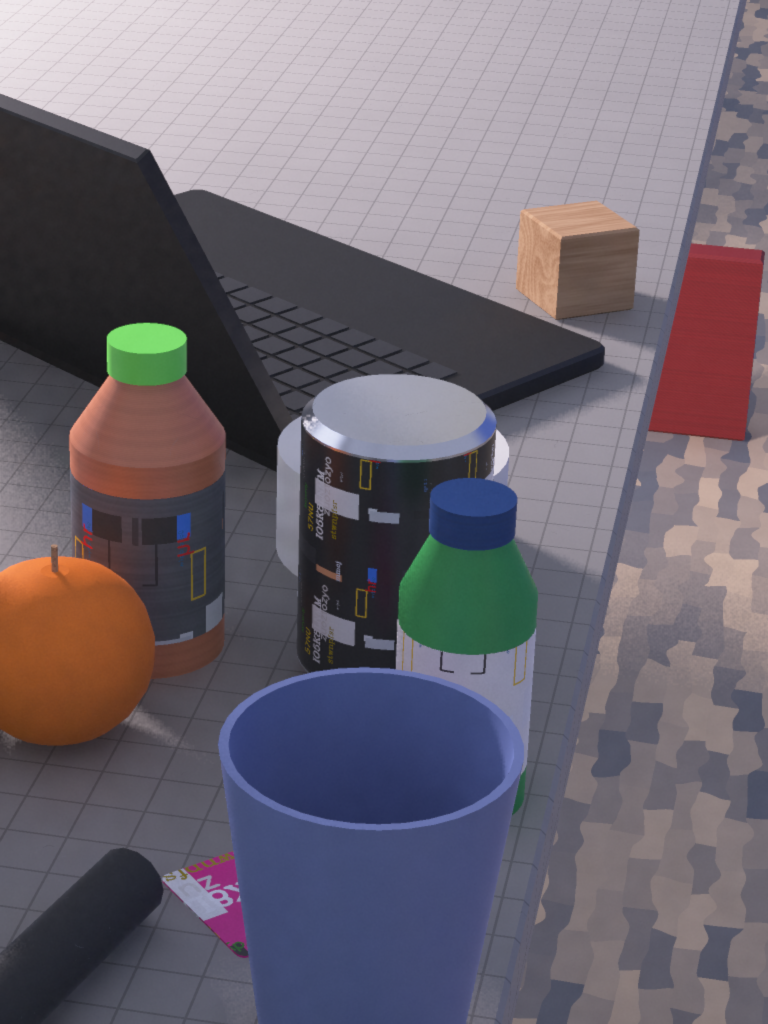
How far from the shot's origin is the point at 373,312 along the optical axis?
1.293 meters

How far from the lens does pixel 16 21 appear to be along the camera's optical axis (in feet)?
5.919

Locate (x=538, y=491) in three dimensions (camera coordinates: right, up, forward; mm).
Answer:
(70, 9, 1137)

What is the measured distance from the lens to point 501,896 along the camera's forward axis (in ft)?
2.796

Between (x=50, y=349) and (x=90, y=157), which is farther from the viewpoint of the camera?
(x=50, y=349)

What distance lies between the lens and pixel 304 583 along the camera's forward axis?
0.962m

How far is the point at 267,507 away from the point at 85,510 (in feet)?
0.562

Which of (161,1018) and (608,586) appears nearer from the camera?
(161,1018)

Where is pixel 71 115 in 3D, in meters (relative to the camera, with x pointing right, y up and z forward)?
(-0.202, 0.256, 1.611)

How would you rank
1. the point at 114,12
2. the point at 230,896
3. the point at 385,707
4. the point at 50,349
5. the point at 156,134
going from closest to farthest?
the point at 385,707 → the point at 230,896 → the point at 50,349 → the point at 156,134 → the point at 114,12

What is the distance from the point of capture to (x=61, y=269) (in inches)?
44.84

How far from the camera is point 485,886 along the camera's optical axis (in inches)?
28.81

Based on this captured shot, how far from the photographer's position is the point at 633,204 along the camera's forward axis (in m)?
1.493

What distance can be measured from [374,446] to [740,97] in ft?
12.493

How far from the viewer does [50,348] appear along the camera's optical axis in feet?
4.046

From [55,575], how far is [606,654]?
1853 millimetres

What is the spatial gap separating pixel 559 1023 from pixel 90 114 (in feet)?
3.080
